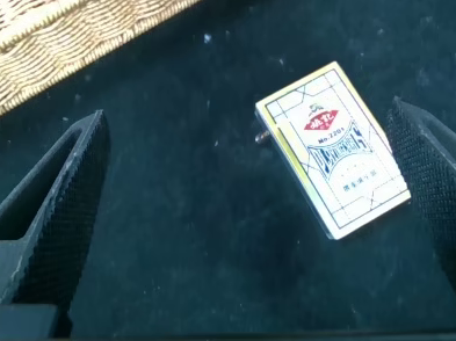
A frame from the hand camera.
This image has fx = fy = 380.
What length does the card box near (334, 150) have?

96 mm.

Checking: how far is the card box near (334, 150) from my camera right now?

232 mm.

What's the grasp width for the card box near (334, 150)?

61 mm.

